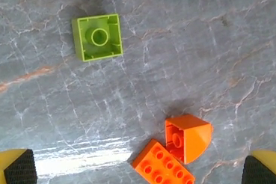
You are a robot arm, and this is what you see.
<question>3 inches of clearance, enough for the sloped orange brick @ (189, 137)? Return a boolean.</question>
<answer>true</answer>
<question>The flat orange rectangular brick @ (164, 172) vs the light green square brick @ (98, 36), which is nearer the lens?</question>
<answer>light green square brick</answer>
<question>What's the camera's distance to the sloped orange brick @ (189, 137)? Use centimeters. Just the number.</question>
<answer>25.1</answer>
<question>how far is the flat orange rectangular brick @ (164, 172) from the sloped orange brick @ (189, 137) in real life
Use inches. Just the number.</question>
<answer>1.8</answer>
